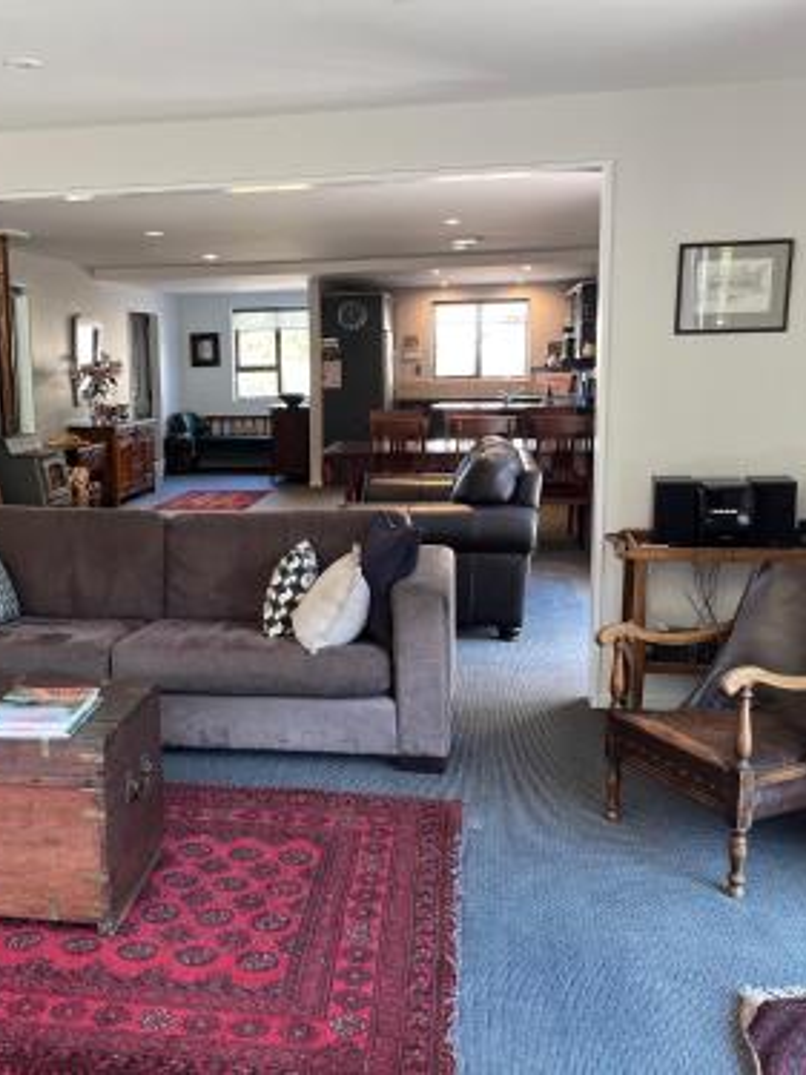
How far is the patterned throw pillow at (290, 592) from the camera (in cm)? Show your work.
Opposite edges: (310, 540), (266, 636)
Physical size ≈ 38.7 cm
Size in the image = √((310 − 266)² + (636 − 540)²) = 106 px
Focal length ≈ 1090 px
Depth = focal length × physical size / size in the image = 1090 × 38.7 / 106 = 398.0 cm
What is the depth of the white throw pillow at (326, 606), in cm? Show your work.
Opposite edges: (360, 554), (292, 632)
Physical size ≈ 36.0 cm
Size in the image = √((360 − 292)² + (632 − 554)²) = 103 px
Depth = focal length × physical size / size in the image = 1090 × 36.0 / 103 = 381.0 cm
